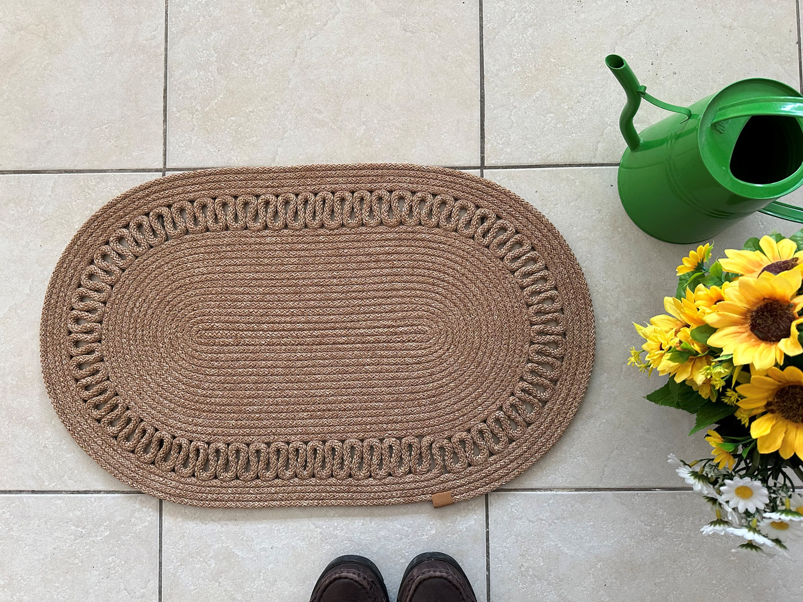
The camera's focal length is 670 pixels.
Quick check: how far is the oval jute doormat at (318, 337) from the watering can spout at (631, 98)?
approx. 49.1 cm

Identify the one closer to the camera: the oval jute doormat at (318, 337) or the green leaf at (711, 414).
the green leaf

Say how far the green leaf at (711, 414) is from the white daisy flower at (744, 495).
approx. 8.8 cm

Can you estimate how long the white daisy flower at (744, 495) is?
approx. 5.0 cm

